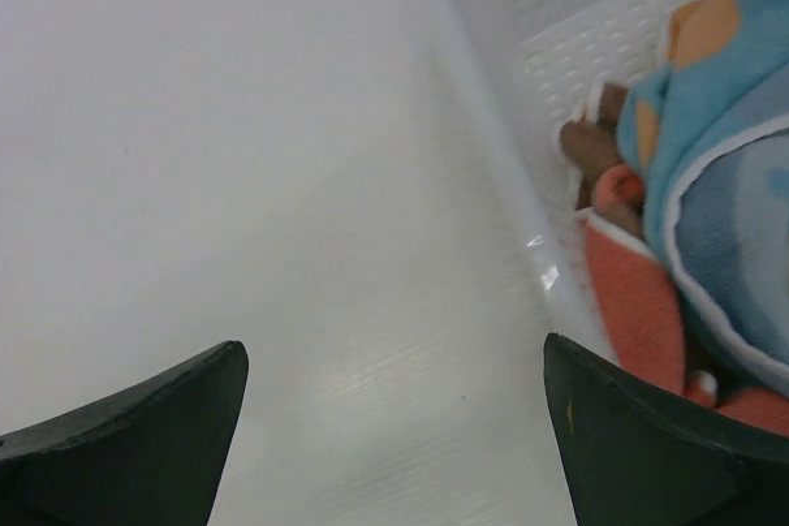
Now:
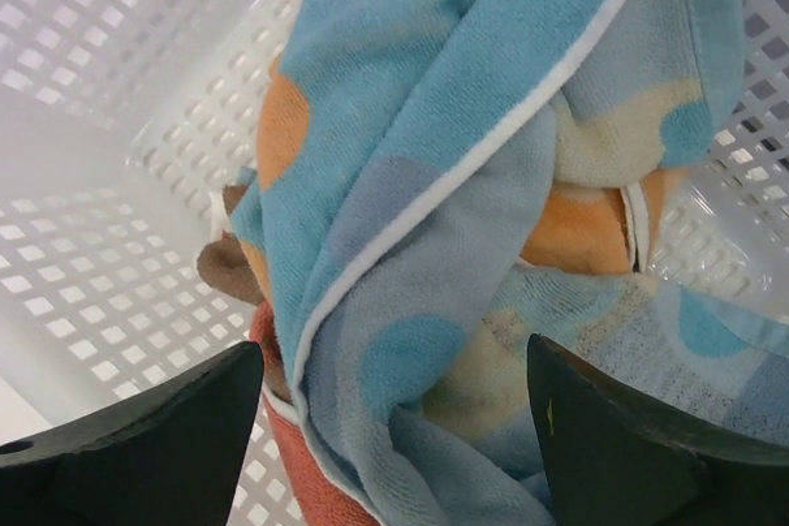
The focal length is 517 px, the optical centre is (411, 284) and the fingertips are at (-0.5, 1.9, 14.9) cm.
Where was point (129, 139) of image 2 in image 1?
[527, 36]
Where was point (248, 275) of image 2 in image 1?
[606, 145]
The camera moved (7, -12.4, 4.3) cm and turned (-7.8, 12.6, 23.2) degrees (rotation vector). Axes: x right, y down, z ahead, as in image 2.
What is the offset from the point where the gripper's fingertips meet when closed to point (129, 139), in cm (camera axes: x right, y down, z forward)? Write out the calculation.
In image 1: (527, 36)
Lens distortion: small
Corrected for the turn = (527, 36) rotated by (7.8, -12.6, -23.2) degrees = (289, -60)
Shift in y = -60 - 139 = -199 px
Pixels from centre = -60 - 284 = -344 px
Depth = (focal length * move down - pixels from centre * move ahead) / shift = (517 * (-12.4) - (-344) * 4.3) / (-199) = (-6410.8 - (-1479.2)) / (-199) = -4931.6 / (-199) = 24.8 cm
Right of the camera: about -13.7 cm
Down from the camera: about -7.1 cm
From the fingertips = (right, down, depth) - fingertips = (-13.7, -7.1, 24.8) - (-0.5, 1.9, 14.9) = (-13.2, -9.0, 9.9) cm
Between the fingers? no
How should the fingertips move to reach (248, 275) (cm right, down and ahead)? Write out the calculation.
In image 1: (606, 145)
Lens distortion: small
Corrected for the turn = (606, 145) rotated by (7.8, -12.6, -23.2) degrees = (410, 31)
Shift in y = 31 - 275 = -244 px
Pixels from centre = 31 - 284 = -253 px
Depth = (focal length * move down - pixels from centre * move ahead) / shift = (517 * (-12.4) - (-253) * 4.3) / (-244) = (-6410.8 - (-1087.9)) / (-244) = -5322.9 / (-244) = 21.8 cm
Right of the camera = (x - centre x) * depth / focal length = (248 - 411) * 21.8 / 517 = -6.9 cm
Down from the camera = (y - centre y) * depth / focal length = (275 - 284) * 21.8 / 517 = -0.4 cm
From the fingertips = (right, down, depth) - fingertips = (-6.9, -0.4, 21.8) - (-0.5, 1.9, 14.9) = (-6.4, -2.3, 6.9) cm
Between the fingers? no
